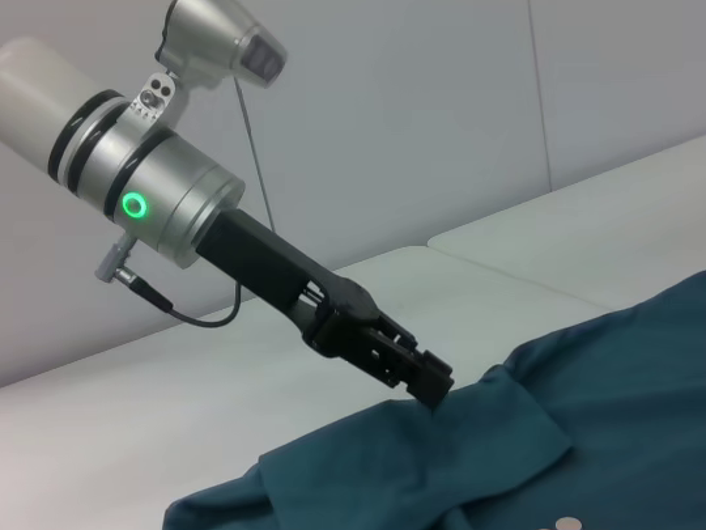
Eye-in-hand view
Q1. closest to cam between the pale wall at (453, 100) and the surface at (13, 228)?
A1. The surface at (13, 228)

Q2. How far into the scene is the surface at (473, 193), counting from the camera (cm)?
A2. Approximately 101.8 centimetres

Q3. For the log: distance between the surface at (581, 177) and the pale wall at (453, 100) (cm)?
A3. Approximately 23.3 centimetres

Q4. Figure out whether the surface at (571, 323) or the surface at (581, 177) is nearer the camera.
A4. The surface at (571, 323)

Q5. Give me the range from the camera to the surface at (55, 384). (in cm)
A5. Approximately 79.1 centimetres

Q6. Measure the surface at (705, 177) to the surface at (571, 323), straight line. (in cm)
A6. Approximately 41.0 centimetres

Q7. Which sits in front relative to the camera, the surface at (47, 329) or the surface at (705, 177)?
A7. The surface at (47, 329)

